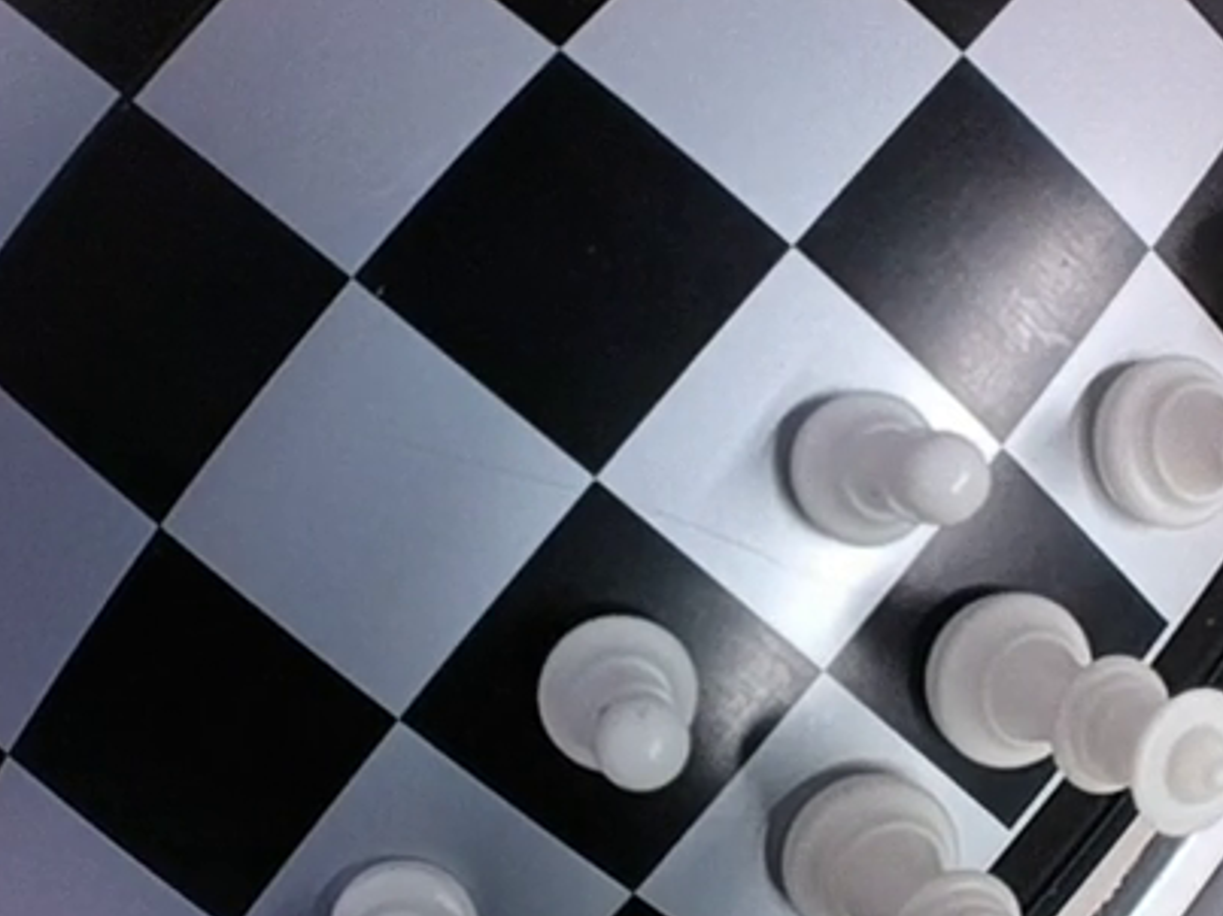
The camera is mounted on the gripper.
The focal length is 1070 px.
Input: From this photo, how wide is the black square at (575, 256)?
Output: Something like 31 mm.
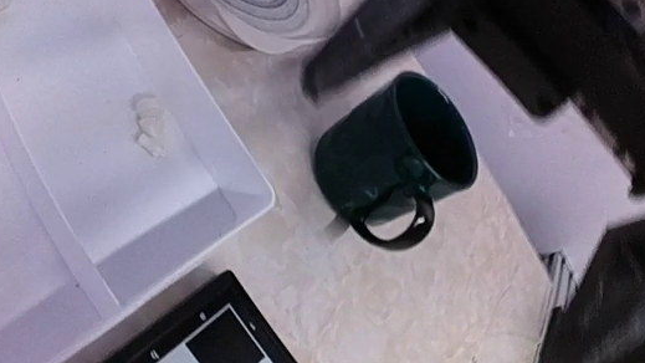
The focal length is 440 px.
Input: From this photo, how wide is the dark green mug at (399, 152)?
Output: Something like 81 mm.
